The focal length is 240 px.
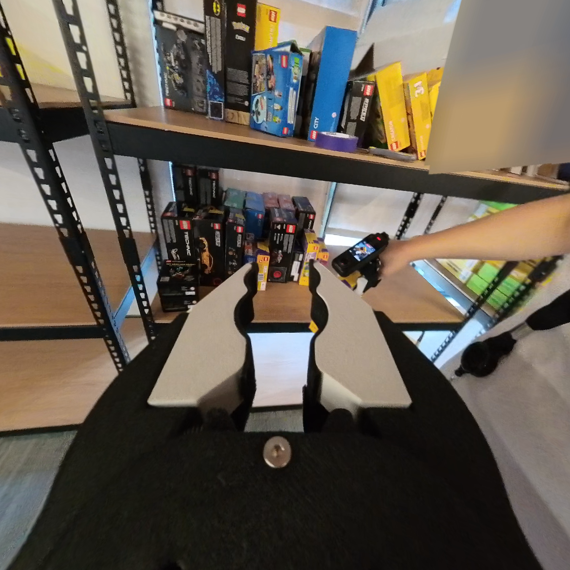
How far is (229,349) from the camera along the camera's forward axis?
7.8 centimetres

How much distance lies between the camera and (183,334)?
84 mm

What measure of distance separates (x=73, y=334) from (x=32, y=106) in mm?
567

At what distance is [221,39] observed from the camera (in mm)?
600

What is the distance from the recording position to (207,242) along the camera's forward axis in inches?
31.20

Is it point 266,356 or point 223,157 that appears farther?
point 266,356

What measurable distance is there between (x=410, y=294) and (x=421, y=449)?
113.8cm

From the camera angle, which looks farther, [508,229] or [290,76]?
[290,76]

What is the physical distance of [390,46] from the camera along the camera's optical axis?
0.737m

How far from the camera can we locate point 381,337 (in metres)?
0.082

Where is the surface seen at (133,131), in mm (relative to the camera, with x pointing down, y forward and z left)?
(-288, 449, 285)

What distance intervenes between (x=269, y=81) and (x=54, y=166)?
0.494 m

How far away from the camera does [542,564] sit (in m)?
0.222

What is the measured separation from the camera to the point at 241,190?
3.769 feet

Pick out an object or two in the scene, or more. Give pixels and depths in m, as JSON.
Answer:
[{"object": "purple tape roll", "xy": [337, 140], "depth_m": 0.520}]

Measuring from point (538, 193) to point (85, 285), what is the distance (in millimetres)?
1240

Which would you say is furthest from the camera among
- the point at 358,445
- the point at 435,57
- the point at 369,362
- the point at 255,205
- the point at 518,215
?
the point at 255,205

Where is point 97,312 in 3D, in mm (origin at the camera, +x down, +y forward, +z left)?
(77, 668, 523)
